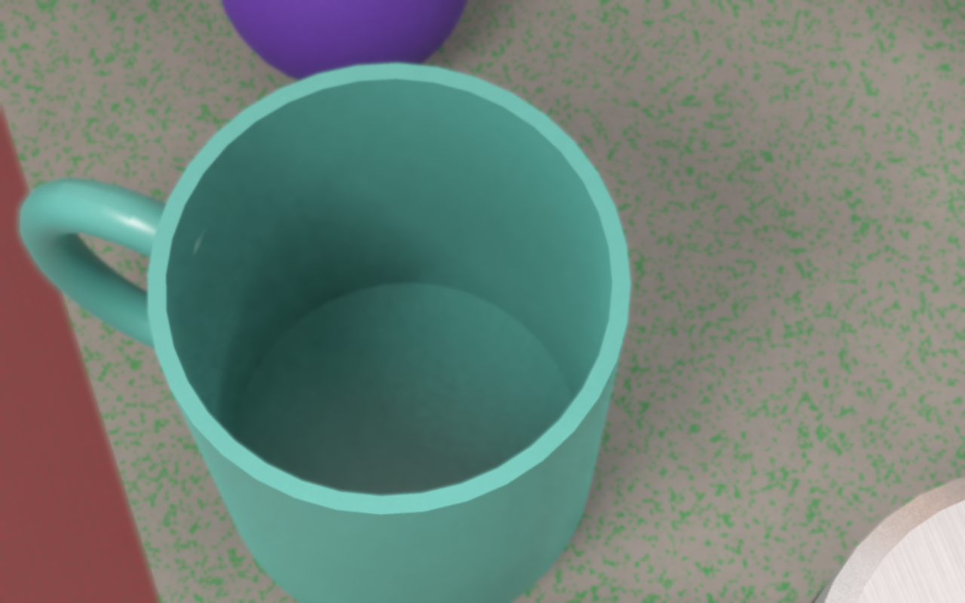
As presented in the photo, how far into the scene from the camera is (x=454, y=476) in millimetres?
400

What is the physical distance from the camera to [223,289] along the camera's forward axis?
35.9 centimetres

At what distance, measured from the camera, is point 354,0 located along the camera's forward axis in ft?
1.283

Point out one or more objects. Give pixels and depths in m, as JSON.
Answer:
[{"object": "mug", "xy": [374, 326], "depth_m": 0.412}]

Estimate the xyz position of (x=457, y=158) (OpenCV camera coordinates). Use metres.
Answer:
(-0.004, -0.026, 0.351)

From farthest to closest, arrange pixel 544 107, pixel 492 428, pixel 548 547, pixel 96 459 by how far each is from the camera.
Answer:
pixel 96 459 → pixel 544 107 → pixel 492 428 → pixel 548 547

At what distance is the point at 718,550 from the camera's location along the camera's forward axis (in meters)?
0.399

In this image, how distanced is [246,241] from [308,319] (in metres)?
0.058

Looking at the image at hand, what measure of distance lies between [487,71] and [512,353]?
7.0 centimetres

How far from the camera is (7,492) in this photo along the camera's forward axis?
1216mm

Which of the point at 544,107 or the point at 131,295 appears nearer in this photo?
the point at 131,295

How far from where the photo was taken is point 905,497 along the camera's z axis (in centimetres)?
40.4

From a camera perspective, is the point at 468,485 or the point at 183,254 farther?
the point at 183,254

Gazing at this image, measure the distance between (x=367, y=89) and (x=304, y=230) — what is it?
2.07 inches

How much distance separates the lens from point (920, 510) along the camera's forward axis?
291 mm

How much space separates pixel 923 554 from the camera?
11.31 inches

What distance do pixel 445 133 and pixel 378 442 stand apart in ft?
0.282

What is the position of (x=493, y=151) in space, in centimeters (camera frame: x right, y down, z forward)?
(0.2, -2.7, 34.2)
